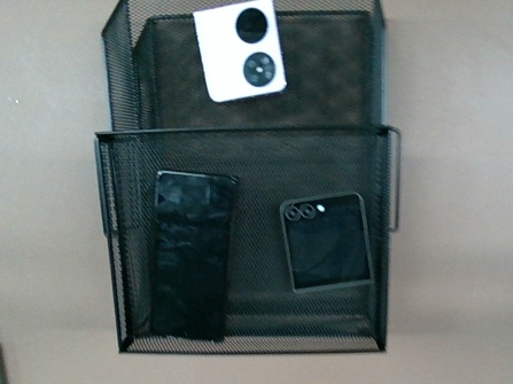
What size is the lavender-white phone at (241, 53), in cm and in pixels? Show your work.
Real span ≈ 8.7 cm
Edges: (231, 3), (250, 98)
Apparent span = sqrt((250 - 231)^2 + (98 - 3)^2) = 97 px
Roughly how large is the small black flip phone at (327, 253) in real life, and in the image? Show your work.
Real span ≈ 8.0 cm
Edges: (320, 197), (332, 286)
Apparent span = sqrt((332 - 320)^2 + (286 - 197)^2) = 90 px
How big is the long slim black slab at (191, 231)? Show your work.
Real span ≈ 15.1 cm
Edges: (182, 337), (197, 173)
Apparent span = sqrt((197 - 182)^2 + (337 - 173)^2) = 165 px
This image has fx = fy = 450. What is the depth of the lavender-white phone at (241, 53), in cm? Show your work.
Distance from the camera = focal length * real span / apparent span = 450 * 8.7 / 97 = 40.4 cm
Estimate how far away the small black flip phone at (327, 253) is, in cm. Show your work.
Distance from the camera = focal length * real span / apparent span = 450 * 8.0 / 90 = 40.0 cm
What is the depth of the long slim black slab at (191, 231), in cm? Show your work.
Distance from the camera = focal length * real span / apparent span = 450 * 15.1 / 165 = 41.2 cm
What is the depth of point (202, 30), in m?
0.418
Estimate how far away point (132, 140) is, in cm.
38.6
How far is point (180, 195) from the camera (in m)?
0.390
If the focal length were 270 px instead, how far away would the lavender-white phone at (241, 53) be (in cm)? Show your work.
Distance from the camera = focal length * real span / apparent span = 270 * 8.7 / 97 = 24.2 cm
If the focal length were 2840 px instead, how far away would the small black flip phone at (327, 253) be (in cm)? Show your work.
Distance from the camera = focal length * real span / apparent span = 2840 * 8.0 / 90 = 252.4 cm
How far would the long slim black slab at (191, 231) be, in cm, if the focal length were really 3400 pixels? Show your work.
Distance from the camera = focal length * real span / apparent span = 3400 * 15.1 / 165 = 311.2 cm
